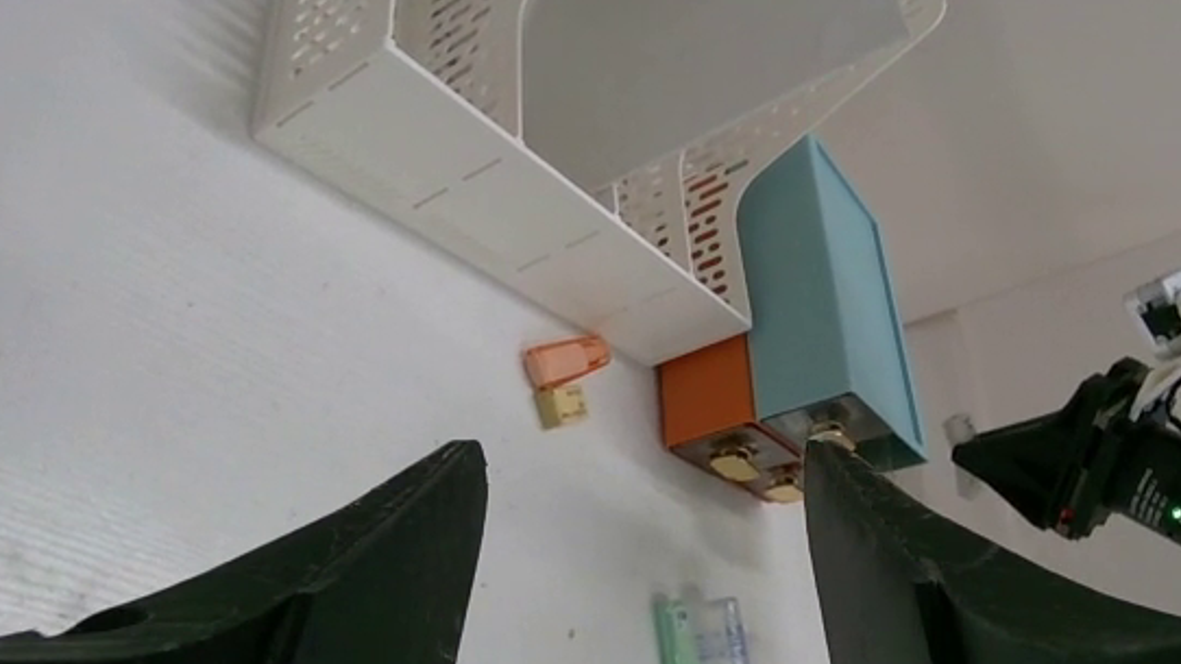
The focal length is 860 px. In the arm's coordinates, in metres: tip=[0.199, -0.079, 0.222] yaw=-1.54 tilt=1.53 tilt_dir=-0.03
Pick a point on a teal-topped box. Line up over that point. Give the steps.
Teal-topped box: at (829, 362)
Spot straight below the gripper: (22, 660)
Error right in the image ~ 0.336 m
Error up in the image ~ 0.250 m
Image right, in the arm's axes = (cos(yaw), sin(yaw)) = (cos(-1.54), sin(-1.54)) = (0.031, -1.000)
Image up, in the arm's axes = (-sin(yaw), cos(yaw)) = (1.000, 0.031)
Move = error right * image right + error up * image up = 0.336 * (0.031, -1.000) + 0.250 * (1.000, 0.031) = (0.260, -0.328) m
Target = tip + move = (0.199, -0.079) + (0.260, -0.328) = (0.459, -0.407) m
Distance to move = sqrt(0.260**2 + (-0.328)**2) = 0.419 m
Lined up to begin with (within 0.02 m)? 0.419 >= 0.02, so no
